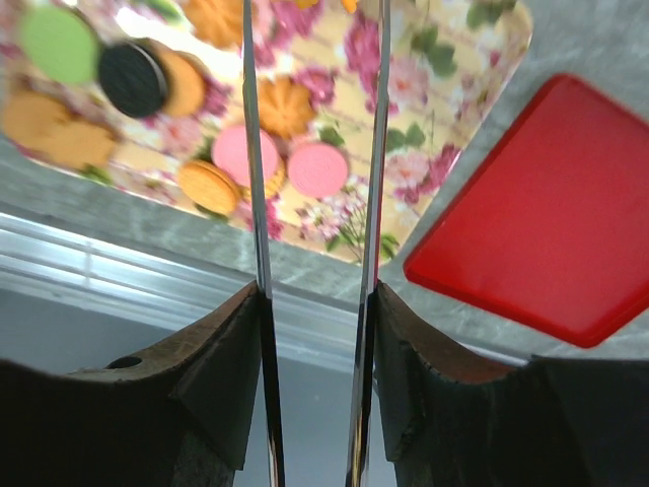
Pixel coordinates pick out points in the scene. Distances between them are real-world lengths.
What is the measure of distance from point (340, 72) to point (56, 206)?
0.25m

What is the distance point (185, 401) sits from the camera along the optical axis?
6.9 centimetres

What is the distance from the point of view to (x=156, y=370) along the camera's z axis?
68 mm

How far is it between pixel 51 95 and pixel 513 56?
0.987 ft

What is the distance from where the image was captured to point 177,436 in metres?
0.07

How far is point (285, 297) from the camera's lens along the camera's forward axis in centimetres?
38.3

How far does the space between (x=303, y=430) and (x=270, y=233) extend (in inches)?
12.81

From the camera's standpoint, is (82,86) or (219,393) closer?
(219,393)

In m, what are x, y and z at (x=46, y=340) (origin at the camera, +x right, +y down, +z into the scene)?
(-0.294, 0.102, 0.406)

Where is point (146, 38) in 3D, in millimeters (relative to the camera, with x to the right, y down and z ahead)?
(-114, -125, 243)

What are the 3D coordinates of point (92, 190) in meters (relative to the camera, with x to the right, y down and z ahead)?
(-0.187, -0.040, 0.310)

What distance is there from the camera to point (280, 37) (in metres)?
0.24

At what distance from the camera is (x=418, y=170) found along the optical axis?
30.3 cm

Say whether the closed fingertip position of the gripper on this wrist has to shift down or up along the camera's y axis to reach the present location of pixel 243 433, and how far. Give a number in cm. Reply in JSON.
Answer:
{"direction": "down", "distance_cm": 3.7}

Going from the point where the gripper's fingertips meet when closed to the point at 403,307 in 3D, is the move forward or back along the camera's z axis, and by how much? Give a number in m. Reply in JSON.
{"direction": "back", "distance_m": 0.035}

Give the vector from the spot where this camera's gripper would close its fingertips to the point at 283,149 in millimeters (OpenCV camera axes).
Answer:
(-29, -84, 136)

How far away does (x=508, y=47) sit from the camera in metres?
0.25

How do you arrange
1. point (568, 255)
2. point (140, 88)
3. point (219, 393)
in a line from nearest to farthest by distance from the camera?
1. point (219, 393)
2. point (140, 88)
3. point (568, 255)

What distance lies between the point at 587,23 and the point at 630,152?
10.8 cm

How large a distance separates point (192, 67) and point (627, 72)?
28.8 centimetres

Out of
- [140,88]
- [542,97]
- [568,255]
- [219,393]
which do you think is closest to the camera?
[219,393]

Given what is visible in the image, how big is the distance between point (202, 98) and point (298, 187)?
89 mm

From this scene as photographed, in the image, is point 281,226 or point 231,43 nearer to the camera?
point 231,43

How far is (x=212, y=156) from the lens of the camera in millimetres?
289

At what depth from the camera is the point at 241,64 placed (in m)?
0.25

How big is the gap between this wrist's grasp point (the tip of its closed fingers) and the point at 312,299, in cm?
24.0

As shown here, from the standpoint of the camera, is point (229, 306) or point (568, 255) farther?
point (568, 255)
